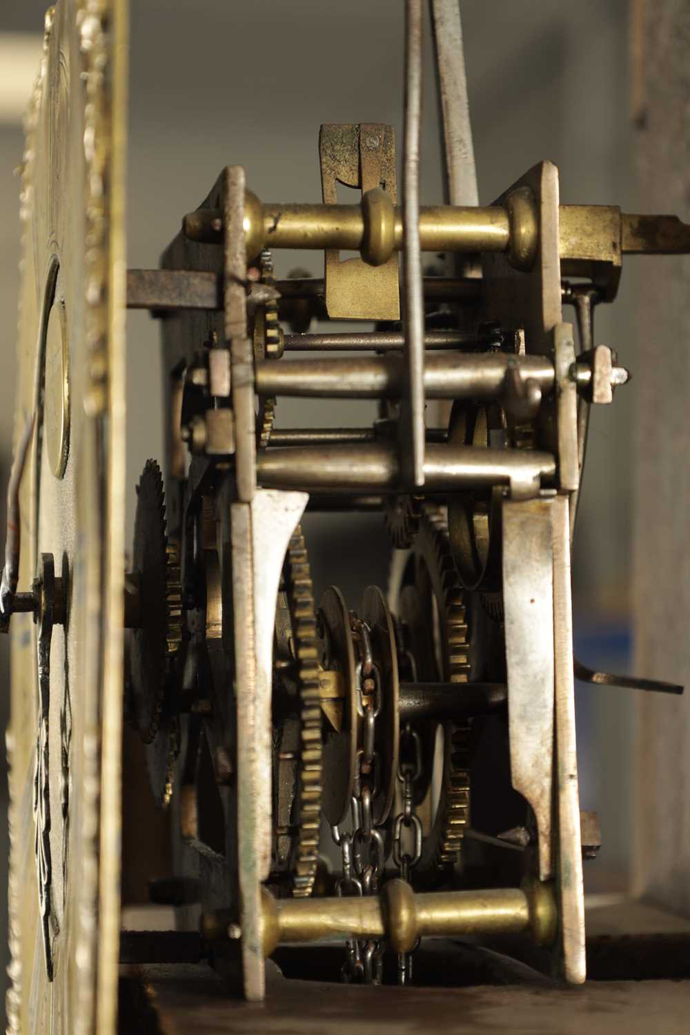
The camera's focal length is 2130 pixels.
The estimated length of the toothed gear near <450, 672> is 73 mm.
